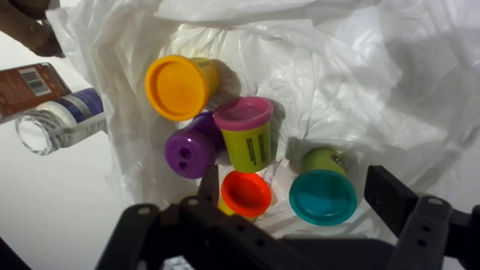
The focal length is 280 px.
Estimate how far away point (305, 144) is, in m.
0.252
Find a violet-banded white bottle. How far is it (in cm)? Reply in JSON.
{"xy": [68, 122], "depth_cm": 25.3}
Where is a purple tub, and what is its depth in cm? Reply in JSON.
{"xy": [192, 150], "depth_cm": 23.0}
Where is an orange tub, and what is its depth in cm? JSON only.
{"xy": [180, 87], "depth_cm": 21.6}
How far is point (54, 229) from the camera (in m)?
0.480
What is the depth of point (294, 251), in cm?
8.0
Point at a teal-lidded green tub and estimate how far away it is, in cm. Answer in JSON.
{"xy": [322, 191], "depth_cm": 21.5}
